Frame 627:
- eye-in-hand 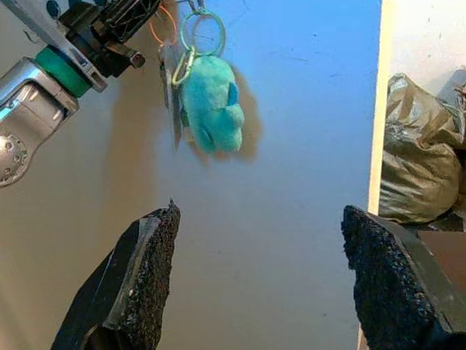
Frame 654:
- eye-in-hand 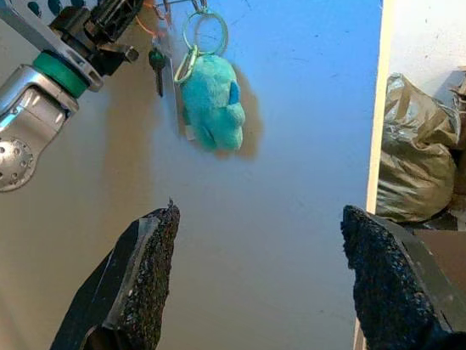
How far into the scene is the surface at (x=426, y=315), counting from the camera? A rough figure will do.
7 cm
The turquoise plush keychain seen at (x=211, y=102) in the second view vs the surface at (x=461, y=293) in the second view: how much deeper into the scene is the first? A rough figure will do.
25 cm
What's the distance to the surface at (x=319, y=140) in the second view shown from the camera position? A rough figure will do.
32 cm
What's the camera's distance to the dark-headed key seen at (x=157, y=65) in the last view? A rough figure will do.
36 cm
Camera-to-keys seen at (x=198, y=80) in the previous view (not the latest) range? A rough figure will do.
32 cm
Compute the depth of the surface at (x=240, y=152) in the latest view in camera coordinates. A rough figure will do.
36 cm
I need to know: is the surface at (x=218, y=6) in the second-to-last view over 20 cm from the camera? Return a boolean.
True
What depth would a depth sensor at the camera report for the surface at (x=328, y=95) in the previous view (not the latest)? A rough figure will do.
30 cm
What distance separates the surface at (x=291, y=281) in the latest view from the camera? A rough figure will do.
39 cm
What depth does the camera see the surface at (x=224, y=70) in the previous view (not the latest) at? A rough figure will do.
32 cm
